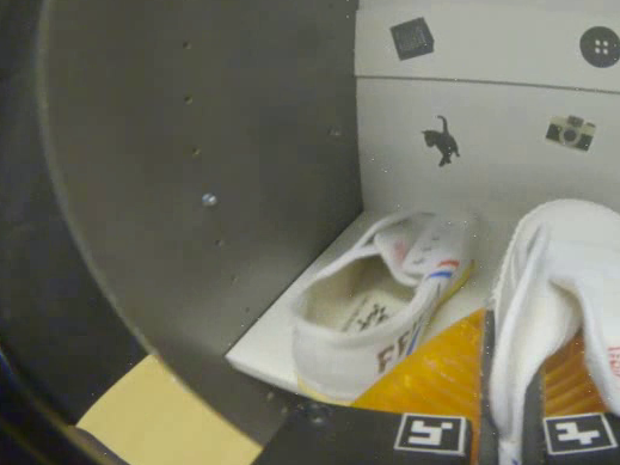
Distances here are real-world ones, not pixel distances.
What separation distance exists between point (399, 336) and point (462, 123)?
233 millimetres

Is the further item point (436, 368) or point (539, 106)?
point (539, 106)

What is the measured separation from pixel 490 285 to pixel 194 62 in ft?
0.904

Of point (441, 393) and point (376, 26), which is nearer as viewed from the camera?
point (441, 393)

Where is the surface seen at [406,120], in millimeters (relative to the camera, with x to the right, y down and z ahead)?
(86, -119, 343)

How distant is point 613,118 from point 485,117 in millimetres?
116

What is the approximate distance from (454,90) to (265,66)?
172mm

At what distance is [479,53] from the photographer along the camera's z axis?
277 millimetres

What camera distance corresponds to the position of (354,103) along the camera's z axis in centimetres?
35.8

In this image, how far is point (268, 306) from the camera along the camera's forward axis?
29.7 cm

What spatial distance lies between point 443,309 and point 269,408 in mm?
177

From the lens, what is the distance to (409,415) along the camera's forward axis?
0.080 metres

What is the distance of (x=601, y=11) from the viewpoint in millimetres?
202

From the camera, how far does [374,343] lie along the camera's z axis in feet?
0.585

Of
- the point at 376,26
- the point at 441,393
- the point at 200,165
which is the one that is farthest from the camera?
the point at 376,26

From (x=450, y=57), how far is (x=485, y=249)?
20.3cm

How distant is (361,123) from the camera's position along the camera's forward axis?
1.216 feet

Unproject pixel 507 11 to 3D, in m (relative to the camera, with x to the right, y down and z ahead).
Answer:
(0.147, -0.214, 0.247)

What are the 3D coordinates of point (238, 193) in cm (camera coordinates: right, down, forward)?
(-4.8, -2.7, 25.4)

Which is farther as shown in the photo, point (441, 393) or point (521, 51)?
point (521, 51)

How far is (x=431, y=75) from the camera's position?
12.15 inches

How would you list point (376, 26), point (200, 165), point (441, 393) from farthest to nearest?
point (376, 26)
point (200, 165)
point (441, 393)

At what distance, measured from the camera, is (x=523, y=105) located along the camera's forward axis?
0.278m
